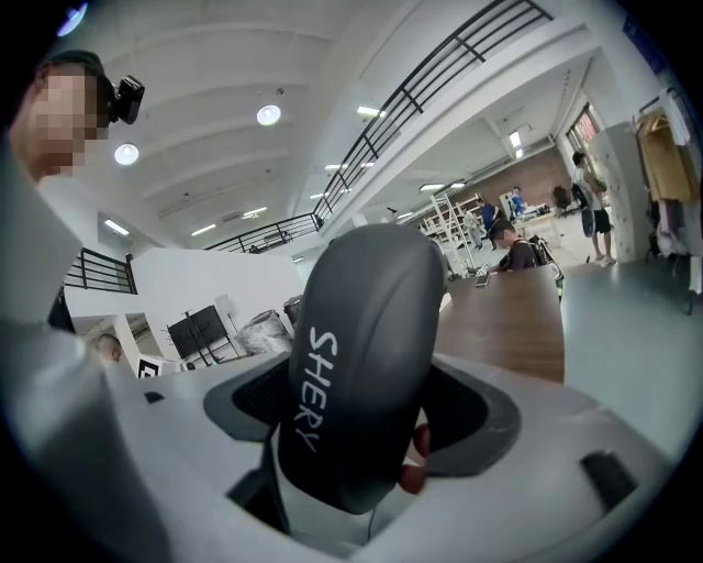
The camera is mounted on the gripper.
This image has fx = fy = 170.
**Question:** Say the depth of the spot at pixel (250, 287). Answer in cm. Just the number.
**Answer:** 343

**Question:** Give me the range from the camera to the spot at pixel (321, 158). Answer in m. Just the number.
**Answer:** 4.96

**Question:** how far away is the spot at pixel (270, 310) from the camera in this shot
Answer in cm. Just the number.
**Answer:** 256

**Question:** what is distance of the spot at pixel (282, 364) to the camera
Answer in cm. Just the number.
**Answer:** 10

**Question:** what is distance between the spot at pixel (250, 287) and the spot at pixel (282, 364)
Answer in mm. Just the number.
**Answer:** 4070

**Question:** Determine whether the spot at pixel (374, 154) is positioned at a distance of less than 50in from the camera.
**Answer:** no

